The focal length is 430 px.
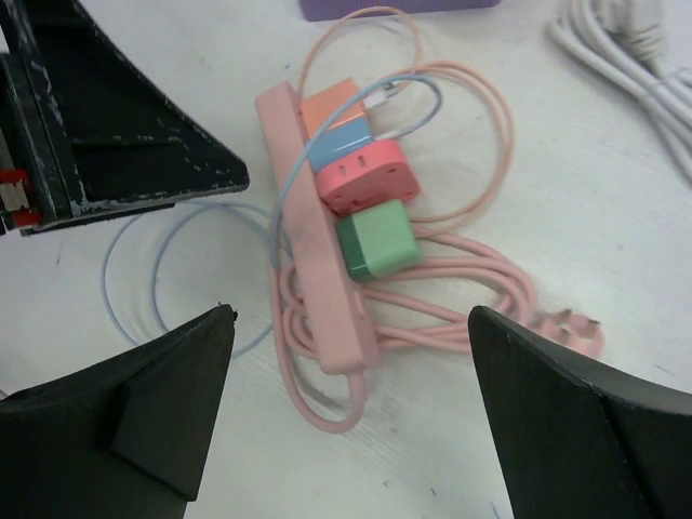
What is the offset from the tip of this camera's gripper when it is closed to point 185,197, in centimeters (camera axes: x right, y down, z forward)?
(-6.7, -4.6, 2.3)

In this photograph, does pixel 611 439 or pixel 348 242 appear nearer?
pixel 611 439

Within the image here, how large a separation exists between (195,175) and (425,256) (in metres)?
0.171

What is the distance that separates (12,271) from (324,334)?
0.995 feet

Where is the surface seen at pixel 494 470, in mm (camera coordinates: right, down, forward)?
(92, 135, 278)

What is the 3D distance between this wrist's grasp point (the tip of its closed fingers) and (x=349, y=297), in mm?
101

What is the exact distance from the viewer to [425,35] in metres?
0.325

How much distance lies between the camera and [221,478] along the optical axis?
12.13 inches

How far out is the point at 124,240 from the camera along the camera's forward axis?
346 mm

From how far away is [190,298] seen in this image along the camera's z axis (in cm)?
33.0

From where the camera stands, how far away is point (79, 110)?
143 millimetres

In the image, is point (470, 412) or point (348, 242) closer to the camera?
point (348, 242)

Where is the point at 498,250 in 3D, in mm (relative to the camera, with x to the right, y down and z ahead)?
(100, -11, 296)

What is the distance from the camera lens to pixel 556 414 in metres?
0.086

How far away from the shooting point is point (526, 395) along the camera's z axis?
101 mm

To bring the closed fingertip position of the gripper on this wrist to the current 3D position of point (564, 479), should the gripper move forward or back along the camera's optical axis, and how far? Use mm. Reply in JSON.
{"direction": "back", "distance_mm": 67}

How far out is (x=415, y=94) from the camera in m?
0.320

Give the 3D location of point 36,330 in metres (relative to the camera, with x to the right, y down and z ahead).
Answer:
(-0.265, 0.053, 0.350)

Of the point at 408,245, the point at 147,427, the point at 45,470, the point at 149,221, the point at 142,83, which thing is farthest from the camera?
the point at 149,221

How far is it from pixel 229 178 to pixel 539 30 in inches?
10.40

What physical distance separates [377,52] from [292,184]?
0.469 feet

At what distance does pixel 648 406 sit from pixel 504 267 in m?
0.220

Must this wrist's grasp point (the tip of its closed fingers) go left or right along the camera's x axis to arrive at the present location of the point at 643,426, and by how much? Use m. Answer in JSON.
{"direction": "right", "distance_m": 0.043}

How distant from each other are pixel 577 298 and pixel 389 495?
0.184 meters

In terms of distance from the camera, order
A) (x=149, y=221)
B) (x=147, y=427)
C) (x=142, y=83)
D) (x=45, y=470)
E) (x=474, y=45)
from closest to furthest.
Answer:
1. (x=45, y=470)
2. (x=147, y=427)
3. (x=142, y=83)
4. (x=474, y=45)
5. (x=149, y=221)

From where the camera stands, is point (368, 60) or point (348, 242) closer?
point (348, 242)

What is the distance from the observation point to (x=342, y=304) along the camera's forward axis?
243 millimetres
